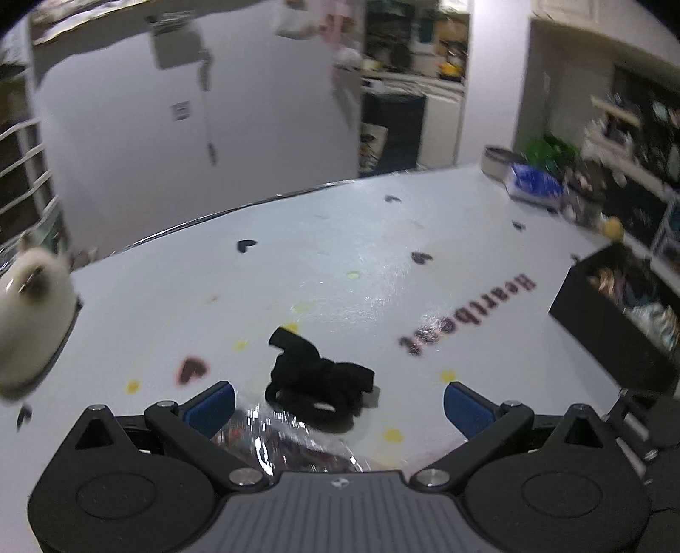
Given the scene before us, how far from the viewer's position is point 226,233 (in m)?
0.42

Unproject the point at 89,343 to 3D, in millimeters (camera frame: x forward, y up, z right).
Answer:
(269, -39, -274)

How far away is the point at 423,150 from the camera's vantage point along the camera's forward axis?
2.20m

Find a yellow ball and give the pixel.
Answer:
(612, 228)

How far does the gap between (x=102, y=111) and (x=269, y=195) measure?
27.00 inches

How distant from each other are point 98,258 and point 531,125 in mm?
2300

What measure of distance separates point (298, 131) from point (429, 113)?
149.0cm

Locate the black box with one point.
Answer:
(616, 323)

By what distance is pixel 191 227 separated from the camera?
1.434 ft

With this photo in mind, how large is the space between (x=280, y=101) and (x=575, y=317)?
41.11 inches

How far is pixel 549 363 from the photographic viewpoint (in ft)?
0.86

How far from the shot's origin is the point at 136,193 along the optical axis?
831 mm

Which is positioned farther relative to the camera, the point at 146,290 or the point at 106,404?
the point at 146,290

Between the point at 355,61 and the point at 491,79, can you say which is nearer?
the point at 355,61

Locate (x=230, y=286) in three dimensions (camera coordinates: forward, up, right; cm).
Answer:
(33.8, 2.4, -12.0)

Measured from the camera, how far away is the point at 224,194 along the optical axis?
1002 mm

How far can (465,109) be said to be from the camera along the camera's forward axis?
1.67 meters

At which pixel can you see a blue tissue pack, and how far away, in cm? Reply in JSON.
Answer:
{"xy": [534, 185], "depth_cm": 51.6}

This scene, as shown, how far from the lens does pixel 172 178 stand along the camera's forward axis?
2.866 feet

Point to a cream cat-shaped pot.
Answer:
[26, 306]

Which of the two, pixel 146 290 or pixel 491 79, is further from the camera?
pixel 491 79

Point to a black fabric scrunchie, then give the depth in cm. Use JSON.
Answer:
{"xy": [319, 387], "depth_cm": 22.3}
